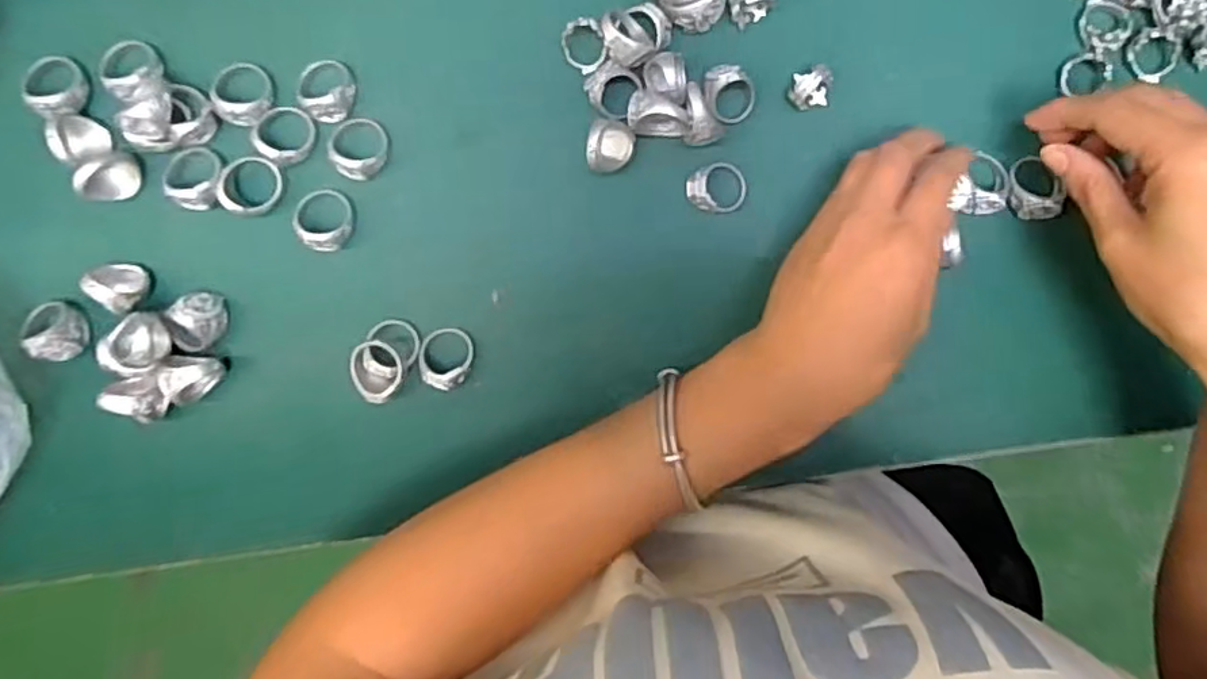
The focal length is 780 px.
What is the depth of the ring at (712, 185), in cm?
36.7
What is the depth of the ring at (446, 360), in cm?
36.3
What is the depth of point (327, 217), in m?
0.35
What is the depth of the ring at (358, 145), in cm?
36.0
